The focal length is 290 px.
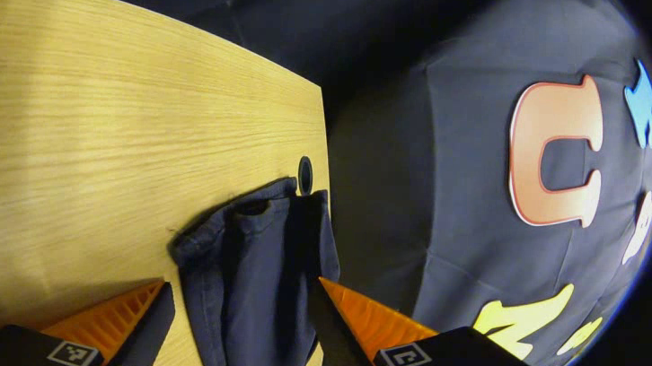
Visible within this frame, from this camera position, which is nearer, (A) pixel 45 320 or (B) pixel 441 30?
(A) pixel 45 320

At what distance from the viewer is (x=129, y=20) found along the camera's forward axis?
0.092 metres

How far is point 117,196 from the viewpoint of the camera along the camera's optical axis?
0.096 m

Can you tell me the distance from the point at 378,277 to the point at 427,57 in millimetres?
428

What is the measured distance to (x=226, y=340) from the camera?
0.154 m

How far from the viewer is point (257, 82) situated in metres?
0.228

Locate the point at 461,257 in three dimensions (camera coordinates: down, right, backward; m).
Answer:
(0.145, 0.247, -0.455)

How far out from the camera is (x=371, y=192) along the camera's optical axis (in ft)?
1.549

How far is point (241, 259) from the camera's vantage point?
157 millimetres

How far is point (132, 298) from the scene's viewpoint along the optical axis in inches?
3.60

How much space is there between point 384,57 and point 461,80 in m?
0.130

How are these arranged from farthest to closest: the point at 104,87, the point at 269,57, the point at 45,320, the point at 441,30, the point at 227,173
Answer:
the point at 269,57 → the point at 441,30 → the point at 227,173 → the point at 104,87 → the point at 45,320

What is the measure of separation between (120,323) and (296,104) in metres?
0.312

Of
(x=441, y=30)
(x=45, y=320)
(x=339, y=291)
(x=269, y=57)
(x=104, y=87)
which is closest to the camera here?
(x=45, y=320)

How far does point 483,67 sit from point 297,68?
322 mm

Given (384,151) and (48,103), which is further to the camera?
(384,151)

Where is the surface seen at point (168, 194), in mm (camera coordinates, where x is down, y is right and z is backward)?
(7, -78, -127)

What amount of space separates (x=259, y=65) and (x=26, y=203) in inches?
8.86

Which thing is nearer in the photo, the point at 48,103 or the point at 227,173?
the point at 48,103

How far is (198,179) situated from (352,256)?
0.406 metres

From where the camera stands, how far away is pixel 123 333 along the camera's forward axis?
6.9cm

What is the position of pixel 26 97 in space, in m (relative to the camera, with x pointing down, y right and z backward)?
(-0.033, -0.097, -0.051)

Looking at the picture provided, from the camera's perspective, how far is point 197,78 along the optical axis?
5.81 inches
